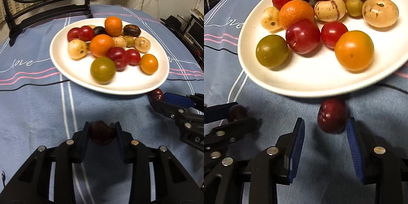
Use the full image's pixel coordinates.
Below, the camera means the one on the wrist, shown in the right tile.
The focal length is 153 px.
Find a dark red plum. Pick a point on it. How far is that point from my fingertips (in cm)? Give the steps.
Where the fingertips would meet: at (327, 125), depth ≈ 12.9 cm
Dark red plum: at (332, 116), depth ≈ 12.2 cm
Ahead = object depth - fingertip depth = 12.2 - 12.9 = -0.7 cm
Right of the fingertips ≈ 0.4 cm
Down from the fingertips ≈ -1.0 cm
Distance = √(ahead² + right² + down²) = √((-0.7)² + 0.4² + (-1.0)²) = 1.3 cm
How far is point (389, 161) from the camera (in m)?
0.066
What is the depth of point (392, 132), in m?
0.122
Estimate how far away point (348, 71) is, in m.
0.155
